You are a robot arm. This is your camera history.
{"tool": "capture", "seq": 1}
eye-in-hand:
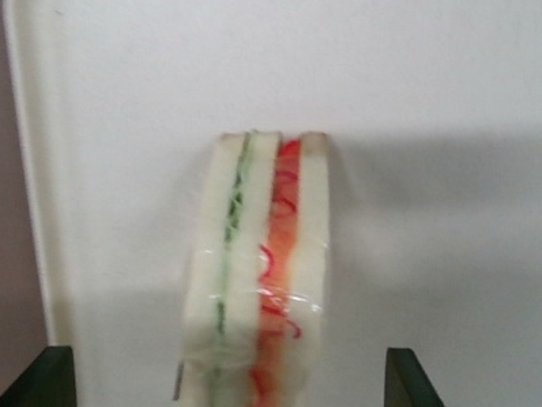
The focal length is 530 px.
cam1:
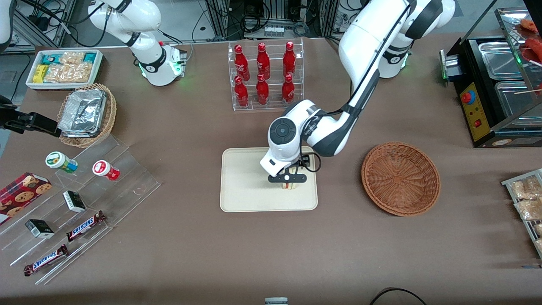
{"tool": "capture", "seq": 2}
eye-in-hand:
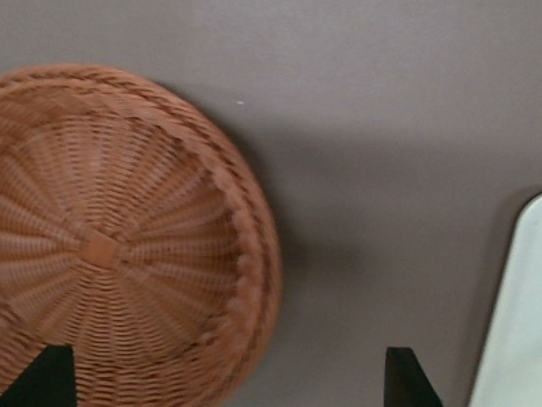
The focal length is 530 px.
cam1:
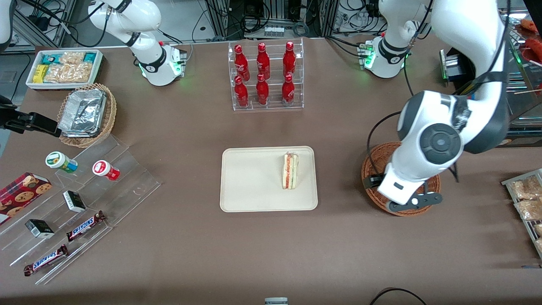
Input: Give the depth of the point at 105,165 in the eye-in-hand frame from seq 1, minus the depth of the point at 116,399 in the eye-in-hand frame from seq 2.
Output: -0.204 meters
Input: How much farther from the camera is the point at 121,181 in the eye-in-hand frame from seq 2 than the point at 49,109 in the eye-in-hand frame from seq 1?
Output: 0.182 meters
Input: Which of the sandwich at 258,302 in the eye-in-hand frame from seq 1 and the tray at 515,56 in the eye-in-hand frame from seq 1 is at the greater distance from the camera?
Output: the tray
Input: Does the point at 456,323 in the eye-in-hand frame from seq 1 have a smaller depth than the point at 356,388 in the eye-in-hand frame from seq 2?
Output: yes
